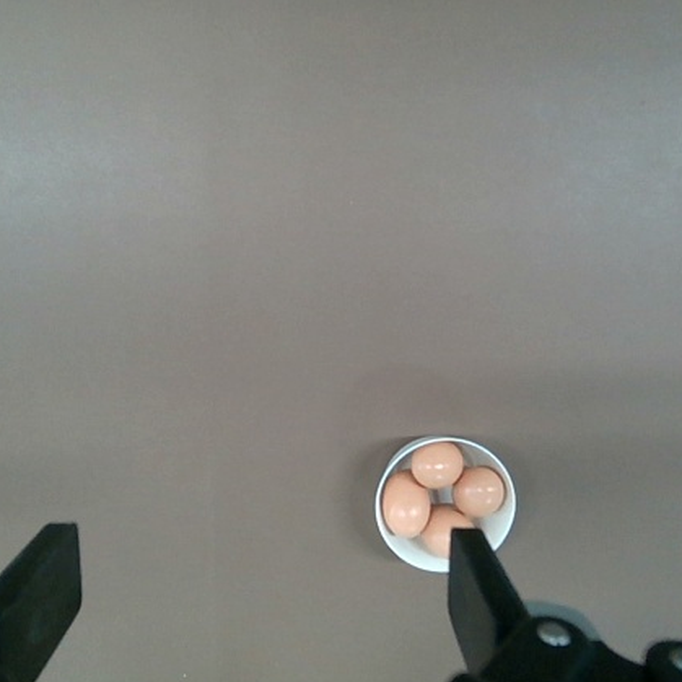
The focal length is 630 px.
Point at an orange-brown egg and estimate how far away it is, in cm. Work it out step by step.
Pixel: (479, 492)
Edges: (453, 492), (505, 492)
Apparent span = 505 - 453 = 52 px
Physical span: about 4.3 cm
Distance = focal length * physical span / apparent span = 630 * 4.3 / 52 = 52.1 cm
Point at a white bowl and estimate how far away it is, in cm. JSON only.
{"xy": [479, 456], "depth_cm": 54.9}
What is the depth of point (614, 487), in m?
0.57
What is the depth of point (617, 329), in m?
0.56
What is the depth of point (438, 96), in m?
0.54
